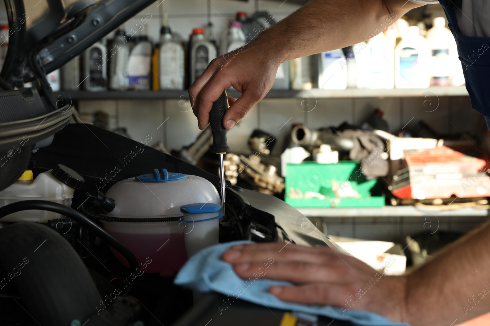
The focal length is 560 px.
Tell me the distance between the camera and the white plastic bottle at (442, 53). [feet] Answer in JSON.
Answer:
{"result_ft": 5.7}
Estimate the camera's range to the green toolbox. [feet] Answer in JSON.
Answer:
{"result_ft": 5.8}
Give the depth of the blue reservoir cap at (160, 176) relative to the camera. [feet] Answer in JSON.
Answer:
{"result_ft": 2.9}
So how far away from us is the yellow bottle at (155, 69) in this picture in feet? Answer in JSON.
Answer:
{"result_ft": 6.0}
